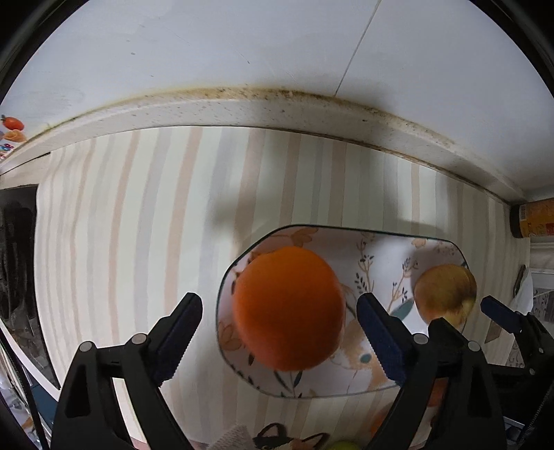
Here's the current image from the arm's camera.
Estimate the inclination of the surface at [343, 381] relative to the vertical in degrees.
46
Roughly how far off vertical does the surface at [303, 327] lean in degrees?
84
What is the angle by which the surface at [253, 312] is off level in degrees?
26
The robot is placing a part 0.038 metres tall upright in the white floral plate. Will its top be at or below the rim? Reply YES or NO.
NO.
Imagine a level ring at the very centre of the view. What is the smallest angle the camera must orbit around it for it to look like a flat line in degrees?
84
